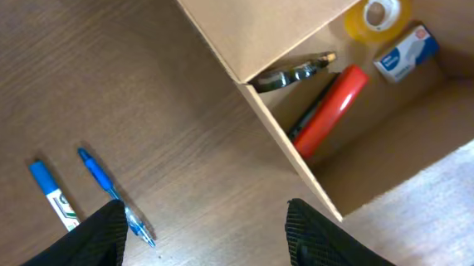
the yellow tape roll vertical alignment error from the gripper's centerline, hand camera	4.3 cm up
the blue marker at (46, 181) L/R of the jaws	left
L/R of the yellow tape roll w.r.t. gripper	right
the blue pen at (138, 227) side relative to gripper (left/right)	left
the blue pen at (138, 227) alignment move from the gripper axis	8.4 cm left; 18.4 cm down
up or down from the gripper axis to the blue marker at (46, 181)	down
